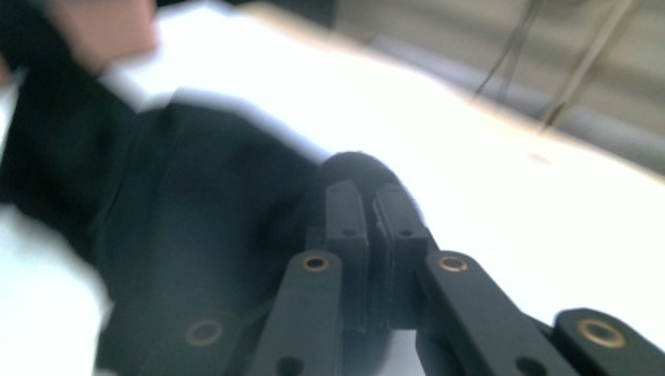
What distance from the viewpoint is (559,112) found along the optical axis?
1.278m

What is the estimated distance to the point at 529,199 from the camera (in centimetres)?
27.8

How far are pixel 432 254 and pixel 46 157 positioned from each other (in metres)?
0.254

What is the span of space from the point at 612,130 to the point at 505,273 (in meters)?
1.800

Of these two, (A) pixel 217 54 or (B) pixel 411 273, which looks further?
(A) pixel 217 54

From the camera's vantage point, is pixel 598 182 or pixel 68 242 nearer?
pixel 68 242

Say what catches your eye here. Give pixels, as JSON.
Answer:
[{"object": "garment", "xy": [181, 195]}]

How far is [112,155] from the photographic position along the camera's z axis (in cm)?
21.3

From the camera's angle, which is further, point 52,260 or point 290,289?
point 52,260

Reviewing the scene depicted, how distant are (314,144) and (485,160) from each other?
0.514 feet

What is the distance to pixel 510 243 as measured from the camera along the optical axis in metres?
0.245

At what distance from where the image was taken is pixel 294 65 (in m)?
0.421

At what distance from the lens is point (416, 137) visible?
32.9 centimetres

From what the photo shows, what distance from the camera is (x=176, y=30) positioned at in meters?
0.478

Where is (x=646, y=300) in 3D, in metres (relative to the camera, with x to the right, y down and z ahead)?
(0.203, 0.073, 0.218)

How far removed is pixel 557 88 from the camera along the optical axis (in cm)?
123.9

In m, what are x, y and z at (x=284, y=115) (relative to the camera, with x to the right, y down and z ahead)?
(-0.047, -0.073, 0.344)

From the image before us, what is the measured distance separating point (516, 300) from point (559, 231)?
0.079 m
